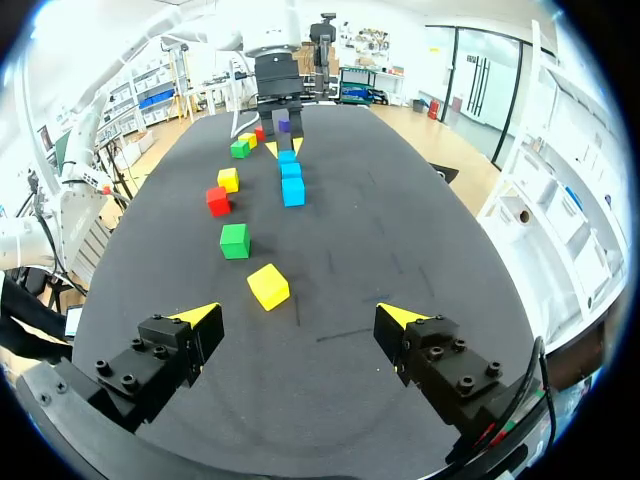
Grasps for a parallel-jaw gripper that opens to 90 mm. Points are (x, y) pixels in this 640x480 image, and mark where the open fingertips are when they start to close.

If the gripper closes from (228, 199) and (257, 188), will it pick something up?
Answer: No

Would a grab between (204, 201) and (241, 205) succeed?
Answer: Yes

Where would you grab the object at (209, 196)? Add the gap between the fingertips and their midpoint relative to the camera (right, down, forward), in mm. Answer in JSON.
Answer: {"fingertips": [[204, 210], [235, 200]], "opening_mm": 52, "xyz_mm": [-133, -43, 305]}

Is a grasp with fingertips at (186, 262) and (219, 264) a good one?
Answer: No

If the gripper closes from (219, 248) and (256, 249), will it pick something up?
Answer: Yes

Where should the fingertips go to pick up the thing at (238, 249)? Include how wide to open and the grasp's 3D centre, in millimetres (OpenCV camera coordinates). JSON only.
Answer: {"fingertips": [[218, 246], [258, 245]], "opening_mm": 52, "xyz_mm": [-85, 16, 253]}

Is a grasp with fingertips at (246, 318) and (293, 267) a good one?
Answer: Yes

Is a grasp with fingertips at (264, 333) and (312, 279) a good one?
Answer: No

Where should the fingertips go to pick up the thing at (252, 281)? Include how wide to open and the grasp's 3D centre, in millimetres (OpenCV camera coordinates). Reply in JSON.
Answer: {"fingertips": [[248, 305], [290, 278]], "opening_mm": 53, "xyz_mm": [-38, 61, 212]}

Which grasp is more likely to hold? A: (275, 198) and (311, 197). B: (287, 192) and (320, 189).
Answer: A

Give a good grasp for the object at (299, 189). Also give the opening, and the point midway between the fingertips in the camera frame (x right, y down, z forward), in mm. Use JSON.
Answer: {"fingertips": [[276, 197], [310, 194]], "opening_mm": 52, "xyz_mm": [-20, -56, 317]}

